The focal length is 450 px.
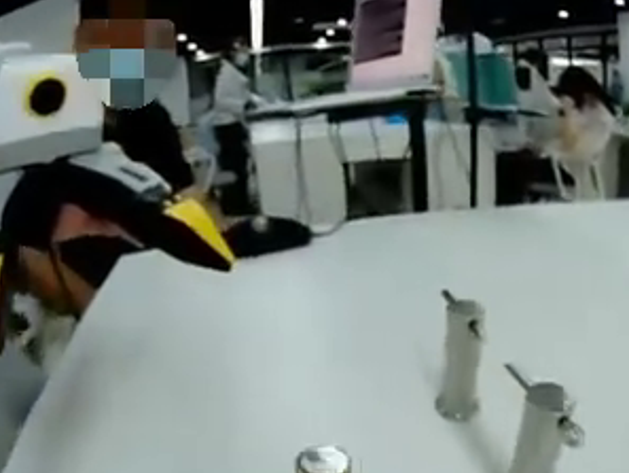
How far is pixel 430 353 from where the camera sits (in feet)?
0.948

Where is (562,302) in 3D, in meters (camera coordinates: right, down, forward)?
(0.214, 0.050, 0.342)

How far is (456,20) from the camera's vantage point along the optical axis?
1.752 metres

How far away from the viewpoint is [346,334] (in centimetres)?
32.2

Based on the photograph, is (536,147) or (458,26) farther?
(536,147)

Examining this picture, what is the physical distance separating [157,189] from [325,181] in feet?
6.038

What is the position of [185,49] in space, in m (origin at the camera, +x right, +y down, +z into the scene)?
(-1.572, -2.362, 5.088)

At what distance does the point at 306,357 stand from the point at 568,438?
19.5 cm

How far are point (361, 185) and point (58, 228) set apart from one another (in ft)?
7.531

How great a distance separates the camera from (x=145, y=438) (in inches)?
8.77

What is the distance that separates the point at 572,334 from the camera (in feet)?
0.956

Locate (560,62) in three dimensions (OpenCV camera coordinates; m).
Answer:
(3.342, -2.539, 5.235)

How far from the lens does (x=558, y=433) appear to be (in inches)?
5.20

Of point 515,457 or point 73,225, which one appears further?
point 73,225

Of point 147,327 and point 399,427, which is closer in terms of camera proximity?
point 399,427

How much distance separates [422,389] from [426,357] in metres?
0.037

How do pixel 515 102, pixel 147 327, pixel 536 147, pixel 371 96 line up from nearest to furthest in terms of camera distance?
pixel 147 327
pixel 371 96
pixel 515 102
pixel 536 147

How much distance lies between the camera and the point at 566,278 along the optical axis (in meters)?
0.388

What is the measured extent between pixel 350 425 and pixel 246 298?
0.195m

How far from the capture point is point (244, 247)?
1.641ft

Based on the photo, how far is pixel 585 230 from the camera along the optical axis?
0.531m

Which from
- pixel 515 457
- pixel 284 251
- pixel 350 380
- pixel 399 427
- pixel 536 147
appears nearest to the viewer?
pixel 515 457

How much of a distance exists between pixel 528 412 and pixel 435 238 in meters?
0.386
